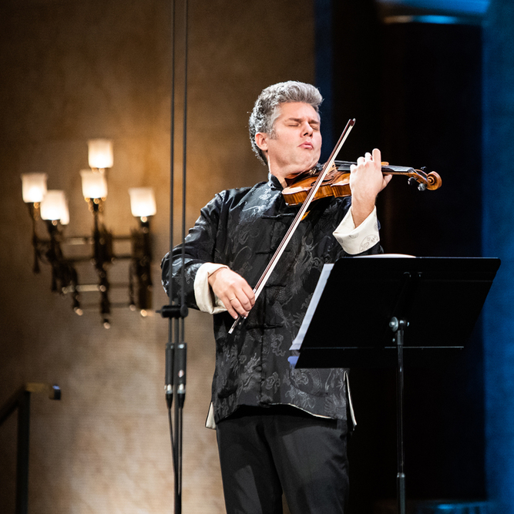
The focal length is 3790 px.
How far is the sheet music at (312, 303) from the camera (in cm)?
967.8
